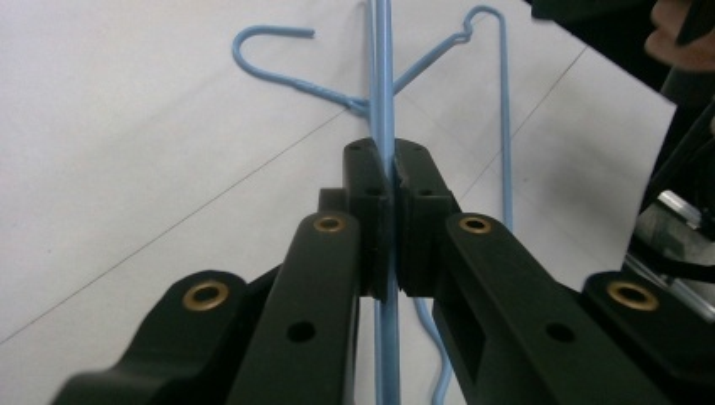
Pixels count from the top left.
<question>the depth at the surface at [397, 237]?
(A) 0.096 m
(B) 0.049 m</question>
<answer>(A)</answer>
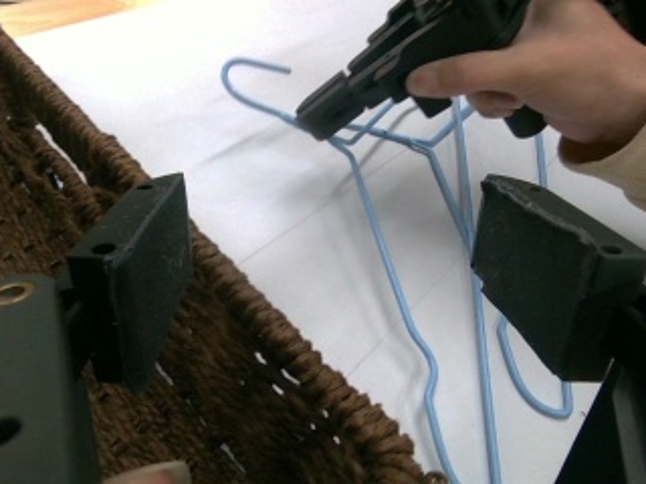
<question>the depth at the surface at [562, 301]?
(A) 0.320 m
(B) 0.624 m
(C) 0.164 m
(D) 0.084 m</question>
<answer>(D)</answer>
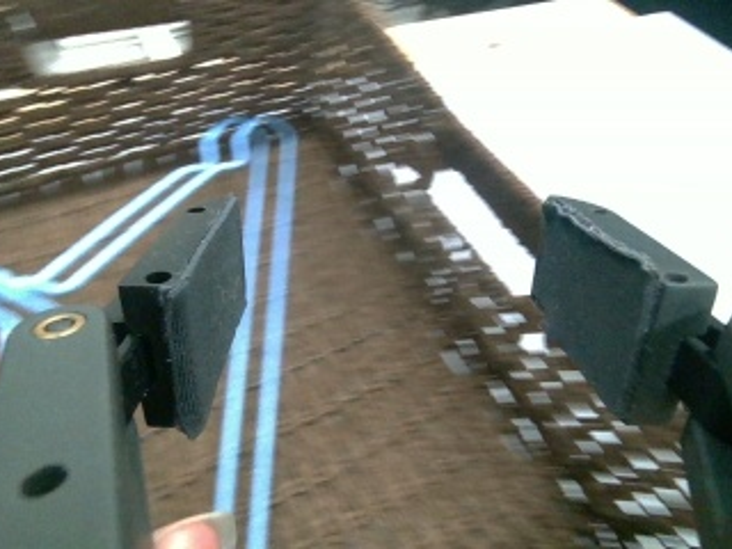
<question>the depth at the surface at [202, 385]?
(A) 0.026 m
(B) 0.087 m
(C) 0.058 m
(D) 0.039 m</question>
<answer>(B)</answer>
